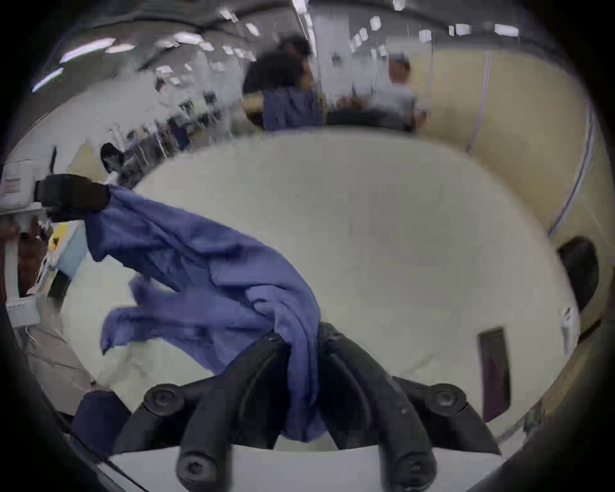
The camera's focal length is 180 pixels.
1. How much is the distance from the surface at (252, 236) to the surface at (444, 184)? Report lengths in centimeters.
62.6 cm
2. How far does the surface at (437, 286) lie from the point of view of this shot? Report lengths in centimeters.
26.6 cm
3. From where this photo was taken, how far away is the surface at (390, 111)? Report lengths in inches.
40.6 in
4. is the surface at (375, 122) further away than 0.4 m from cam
yep
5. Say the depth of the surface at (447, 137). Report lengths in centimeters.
125.7 cm
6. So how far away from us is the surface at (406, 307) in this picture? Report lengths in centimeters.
25.1 cm
